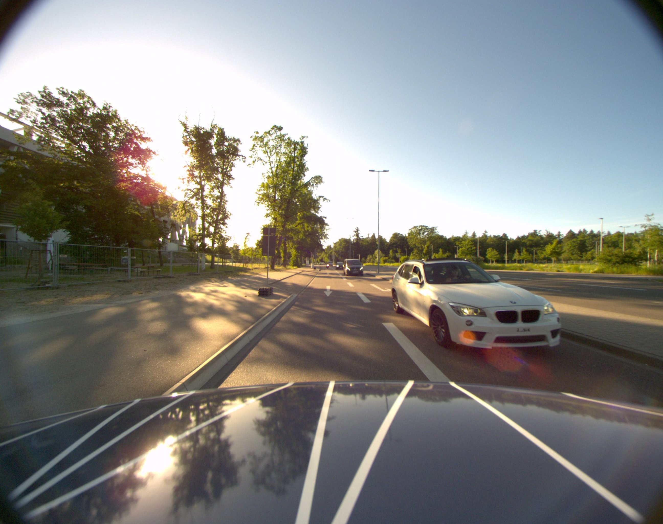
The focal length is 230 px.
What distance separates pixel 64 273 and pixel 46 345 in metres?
21.8

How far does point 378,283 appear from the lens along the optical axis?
1700 centimetres

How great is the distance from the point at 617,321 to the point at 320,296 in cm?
950

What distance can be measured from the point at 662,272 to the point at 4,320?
35503mm

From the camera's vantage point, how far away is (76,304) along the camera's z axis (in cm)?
776

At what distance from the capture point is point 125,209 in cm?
2422

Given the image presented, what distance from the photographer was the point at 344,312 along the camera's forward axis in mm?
7900

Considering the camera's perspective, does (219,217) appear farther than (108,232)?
Yes

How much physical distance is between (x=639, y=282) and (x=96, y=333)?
2617 cm

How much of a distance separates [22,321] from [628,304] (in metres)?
17.9

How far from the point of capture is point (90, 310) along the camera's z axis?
277 inches

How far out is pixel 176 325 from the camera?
18.7 ft

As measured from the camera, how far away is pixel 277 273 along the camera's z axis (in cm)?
2848

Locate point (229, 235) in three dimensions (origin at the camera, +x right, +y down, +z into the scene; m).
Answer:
(-13.39, -3.72, 30.14)

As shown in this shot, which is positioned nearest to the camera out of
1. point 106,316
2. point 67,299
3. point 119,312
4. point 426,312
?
point 426,312

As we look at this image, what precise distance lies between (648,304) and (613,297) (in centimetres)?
168

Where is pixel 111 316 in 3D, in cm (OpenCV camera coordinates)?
(-609, 143, 640)

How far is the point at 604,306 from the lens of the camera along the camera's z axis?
7565mm

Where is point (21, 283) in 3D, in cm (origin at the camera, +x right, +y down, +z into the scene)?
(-1680, 99, 1254)

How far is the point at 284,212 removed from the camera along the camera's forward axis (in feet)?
113

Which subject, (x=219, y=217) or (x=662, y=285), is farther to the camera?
(x=219, y=217)

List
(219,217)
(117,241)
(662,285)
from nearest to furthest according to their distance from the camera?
(662,285), (117,241), (219,217)
